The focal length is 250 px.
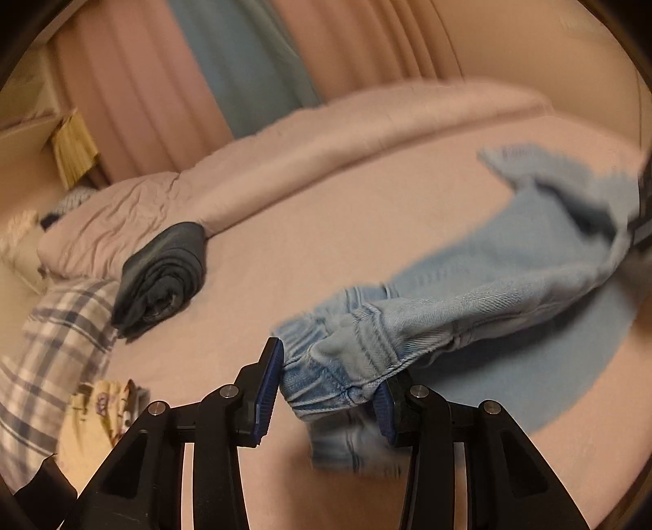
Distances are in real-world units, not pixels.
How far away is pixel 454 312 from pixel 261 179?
15.77 inches

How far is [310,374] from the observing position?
105 millimetres

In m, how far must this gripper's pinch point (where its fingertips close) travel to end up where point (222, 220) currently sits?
0.365

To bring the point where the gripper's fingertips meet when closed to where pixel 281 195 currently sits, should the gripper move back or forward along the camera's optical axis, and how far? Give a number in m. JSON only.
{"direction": "forward", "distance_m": 0.294}

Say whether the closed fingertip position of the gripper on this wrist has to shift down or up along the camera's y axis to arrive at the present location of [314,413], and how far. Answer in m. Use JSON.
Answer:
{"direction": "down", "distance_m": 0.030}

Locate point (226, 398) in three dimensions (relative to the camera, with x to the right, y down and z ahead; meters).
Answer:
(-0.033, 0.043, 0.072)

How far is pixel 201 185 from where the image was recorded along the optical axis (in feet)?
2.047

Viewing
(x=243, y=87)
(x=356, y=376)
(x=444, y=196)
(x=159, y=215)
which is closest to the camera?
(x=356, y=376)

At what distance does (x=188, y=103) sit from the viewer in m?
0.900

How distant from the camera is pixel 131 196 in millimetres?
629

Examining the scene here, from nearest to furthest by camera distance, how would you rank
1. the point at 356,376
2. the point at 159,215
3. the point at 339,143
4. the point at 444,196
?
the point at 356,376 < the point at 444,196 < the point at 339,143 < the point at 159,215

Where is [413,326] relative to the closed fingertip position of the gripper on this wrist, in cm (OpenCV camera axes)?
(4.0, -1.1, -2.5)

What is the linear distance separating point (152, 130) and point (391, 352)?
1.440m

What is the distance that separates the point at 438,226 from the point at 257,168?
339 mm

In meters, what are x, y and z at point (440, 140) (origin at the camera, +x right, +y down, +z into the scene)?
(0.236, -0.269, 0.417)

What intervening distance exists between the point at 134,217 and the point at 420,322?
786mm

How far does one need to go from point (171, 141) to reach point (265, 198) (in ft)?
3.442

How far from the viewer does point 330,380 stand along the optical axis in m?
0.102

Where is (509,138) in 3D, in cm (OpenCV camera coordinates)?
(38.8, -28.3, 35.9)

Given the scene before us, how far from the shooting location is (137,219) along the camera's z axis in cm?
56.1

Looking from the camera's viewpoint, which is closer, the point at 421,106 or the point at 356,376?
the point at 356,376

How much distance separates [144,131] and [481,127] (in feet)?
4.681

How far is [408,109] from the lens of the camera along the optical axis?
420 millimetres

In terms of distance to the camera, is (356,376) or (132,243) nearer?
(356,376)

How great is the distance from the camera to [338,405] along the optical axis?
10.0cm

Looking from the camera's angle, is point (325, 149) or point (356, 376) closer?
point (356, 376)

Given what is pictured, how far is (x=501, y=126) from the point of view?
0.403 meters
